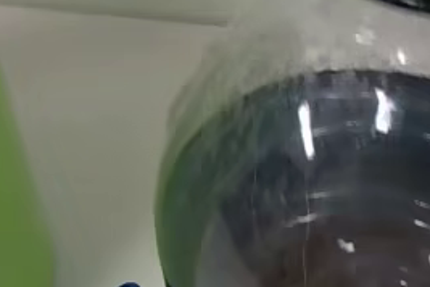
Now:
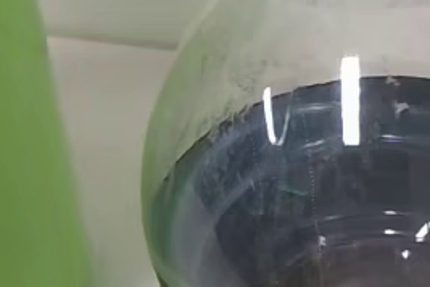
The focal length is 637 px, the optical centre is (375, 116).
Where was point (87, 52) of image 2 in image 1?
[47, 19]
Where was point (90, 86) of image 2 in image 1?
[50, 56]
